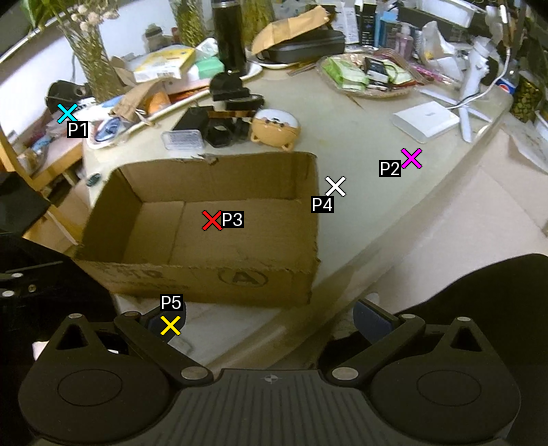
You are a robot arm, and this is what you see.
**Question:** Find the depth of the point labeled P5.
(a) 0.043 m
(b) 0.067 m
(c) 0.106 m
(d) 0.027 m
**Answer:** (c) 0.106 m

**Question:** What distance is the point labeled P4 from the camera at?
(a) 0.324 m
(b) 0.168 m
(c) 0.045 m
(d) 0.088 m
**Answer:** (a) 0.324 m

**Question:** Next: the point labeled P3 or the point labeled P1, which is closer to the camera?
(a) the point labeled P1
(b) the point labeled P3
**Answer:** (b) the point labeled P3

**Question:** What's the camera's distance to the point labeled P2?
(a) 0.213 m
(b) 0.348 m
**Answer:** (b) 0.348 m

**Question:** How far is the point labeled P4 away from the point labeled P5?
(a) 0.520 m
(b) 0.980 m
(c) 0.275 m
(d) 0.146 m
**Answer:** (c) 0.275 m

